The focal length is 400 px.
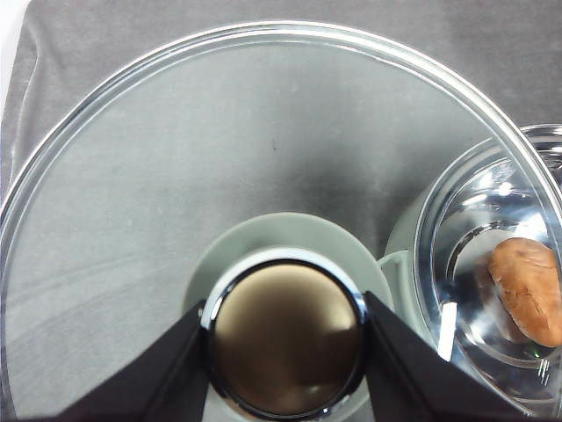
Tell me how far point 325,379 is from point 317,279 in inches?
0.98

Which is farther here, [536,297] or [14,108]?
[14,108]

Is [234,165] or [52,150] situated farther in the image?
[234,165]

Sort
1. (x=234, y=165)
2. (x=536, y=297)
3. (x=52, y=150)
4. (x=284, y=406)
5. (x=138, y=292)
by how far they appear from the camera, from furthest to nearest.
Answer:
(x=234, y=165)
(x=138, y=292)
(x=536, y=297)
(x=52, y=150)
(x=284, y=406)

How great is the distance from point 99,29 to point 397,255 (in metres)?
0.53

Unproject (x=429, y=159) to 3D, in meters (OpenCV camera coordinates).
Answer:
(0.163, -0.060, 0.474)

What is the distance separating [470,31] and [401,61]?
446mm

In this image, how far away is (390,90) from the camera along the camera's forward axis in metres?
0.51

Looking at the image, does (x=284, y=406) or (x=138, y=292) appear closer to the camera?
(x=284, y=406)

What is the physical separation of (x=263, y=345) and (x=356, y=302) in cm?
2.7

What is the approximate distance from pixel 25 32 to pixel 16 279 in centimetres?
36.8

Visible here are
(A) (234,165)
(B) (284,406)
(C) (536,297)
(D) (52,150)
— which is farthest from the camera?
(A) (234,165)

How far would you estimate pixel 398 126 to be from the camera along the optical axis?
491 mm

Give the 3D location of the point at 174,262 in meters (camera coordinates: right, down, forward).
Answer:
(-0.133, 0.059, 0.452)

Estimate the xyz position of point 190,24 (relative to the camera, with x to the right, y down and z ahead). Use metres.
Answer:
(-0.143, -0.263, 0.567)

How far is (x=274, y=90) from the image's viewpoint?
52.0 cm

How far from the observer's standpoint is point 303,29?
0.550 ft

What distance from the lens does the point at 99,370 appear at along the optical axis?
0.42m

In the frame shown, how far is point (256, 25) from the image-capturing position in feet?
0.55

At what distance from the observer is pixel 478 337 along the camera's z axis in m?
0.37

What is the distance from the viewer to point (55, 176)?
0.50m

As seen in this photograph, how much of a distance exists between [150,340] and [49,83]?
38.1 cm

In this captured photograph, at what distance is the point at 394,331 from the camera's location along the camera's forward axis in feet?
0.33
